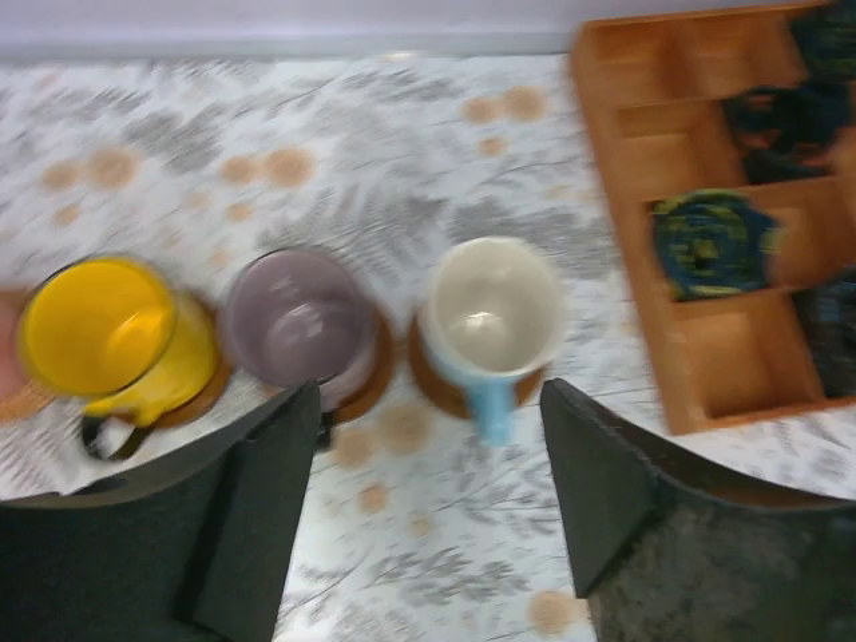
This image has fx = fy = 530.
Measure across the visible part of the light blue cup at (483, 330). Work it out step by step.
True size ≈ 7.5 cm
Opposite edges: (426, 300), (545, 363)
Size in pixels = √((545 − 426)² + (363 − 300)²) = 135 px
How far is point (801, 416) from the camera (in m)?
0.400
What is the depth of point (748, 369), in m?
0.405
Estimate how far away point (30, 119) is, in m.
0.444
